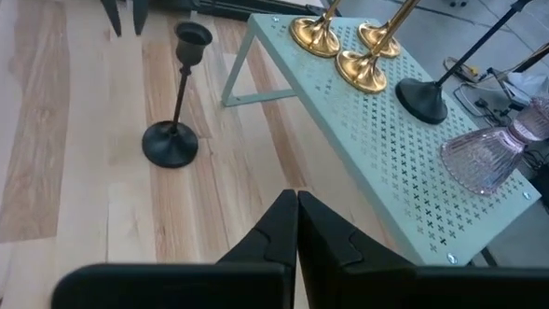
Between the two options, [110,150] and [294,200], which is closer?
[294,200]

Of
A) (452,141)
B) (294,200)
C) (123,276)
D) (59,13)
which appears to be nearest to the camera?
(123,276)

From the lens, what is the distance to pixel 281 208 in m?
0.087

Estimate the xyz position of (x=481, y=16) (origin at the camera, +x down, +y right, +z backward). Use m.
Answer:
(-1.832, 2.747, -4.037)

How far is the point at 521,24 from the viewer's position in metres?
3.916

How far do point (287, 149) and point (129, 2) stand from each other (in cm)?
36.5

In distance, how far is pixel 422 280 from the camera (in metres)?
0.036

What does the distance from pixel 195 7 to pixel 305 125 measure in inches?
11.49

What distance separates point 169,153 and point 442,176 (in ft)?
0.976

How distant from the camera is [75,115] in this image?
1.169 feet

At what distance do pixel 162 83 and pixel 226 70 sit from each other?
11.2 centimetres

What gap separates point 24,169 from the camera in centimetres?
30.3

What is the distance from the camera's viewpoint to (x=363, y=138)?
288 millimetres

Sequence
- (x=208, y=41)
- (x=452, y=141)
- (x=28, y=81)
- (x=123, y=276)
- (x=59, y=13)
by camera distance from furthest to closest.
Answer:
(x=59, y=13), (x=28, y=81), (x=452, y=141), (x=208, y=41), (x=123, y=276)

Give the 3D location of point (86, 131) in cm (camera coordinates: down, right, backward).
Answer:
(-2.7, -22.1, -35.0)

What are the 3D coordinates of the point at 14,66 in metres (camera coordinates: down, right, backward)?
(-0.107, -0.317, -0.361)

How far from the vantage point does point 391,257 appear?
6.2cm

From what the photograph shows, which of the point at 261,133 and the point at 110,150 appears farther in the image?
the point at 261,133

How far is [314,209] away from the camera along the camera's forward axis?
0.284ft

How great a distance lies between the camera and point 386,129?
1.021 ft

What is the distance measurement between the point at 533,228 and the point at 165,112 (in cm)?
249.5

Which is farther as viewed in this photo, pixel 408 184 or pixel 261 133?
pixel 261 133

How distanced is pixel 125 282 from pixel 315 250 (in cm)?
5.0
